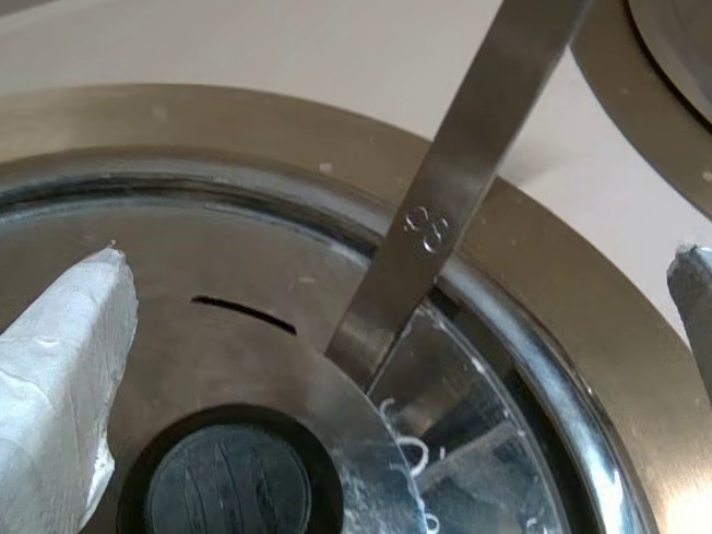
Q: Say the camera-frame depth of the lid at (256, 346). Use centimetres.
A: It's roughly 18.1 cm from the lens.
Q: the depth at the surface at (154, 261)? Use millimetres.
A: That's 193 mm.
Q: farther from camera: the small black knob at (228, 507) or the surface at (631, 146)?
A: The surface at (631, 146) is further.
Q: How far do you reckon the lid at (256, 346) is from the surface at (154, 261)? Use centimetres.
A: 3.9 cm or so.
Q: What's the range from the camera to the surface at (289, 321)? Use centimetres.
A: Its depth is about 18.6 cm.
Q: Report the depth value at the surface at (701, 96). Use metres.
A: It's about 0.251 m away.
